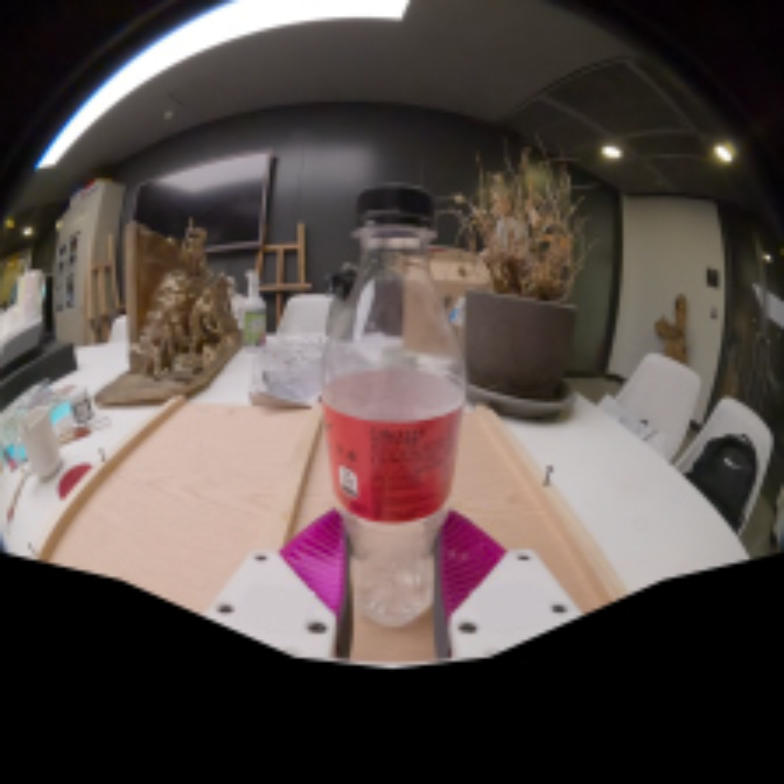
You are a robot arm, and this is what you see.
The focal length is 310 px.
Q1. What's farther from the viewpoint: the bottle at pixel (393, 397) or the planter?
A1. Farther: the planter

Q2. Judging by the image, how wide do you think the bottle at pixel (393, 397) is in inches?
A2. I'd put it at 1.7 inches.

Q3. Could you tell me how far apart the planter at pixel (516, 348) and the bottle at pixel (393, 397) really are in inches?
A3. Roughly 17.3 inches.

